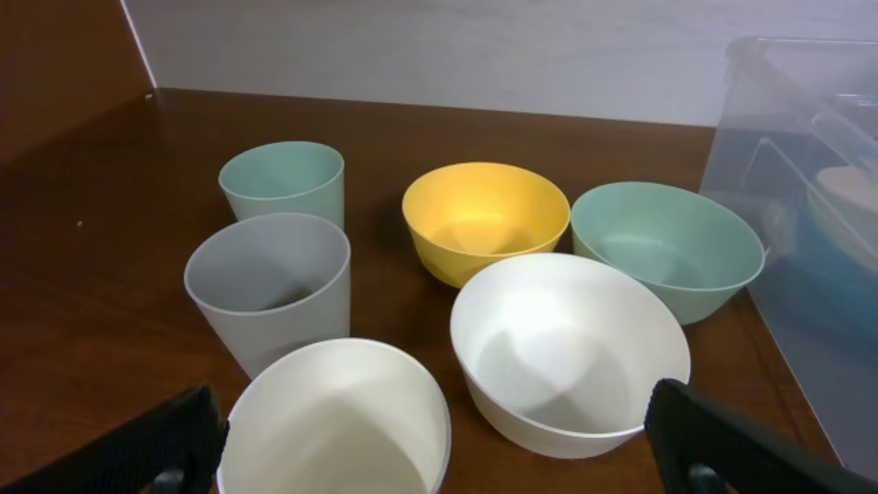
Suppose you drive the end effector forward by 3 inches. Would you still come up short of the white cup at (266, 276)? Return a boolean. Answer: True
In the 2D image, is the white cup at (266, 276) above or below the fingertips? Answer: Above
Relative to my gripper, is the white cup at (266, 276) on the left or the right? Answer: Left
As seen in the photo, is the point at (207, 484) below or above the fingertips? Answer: Below
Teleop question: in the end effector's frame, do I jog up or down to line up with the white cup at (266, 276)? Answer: Down
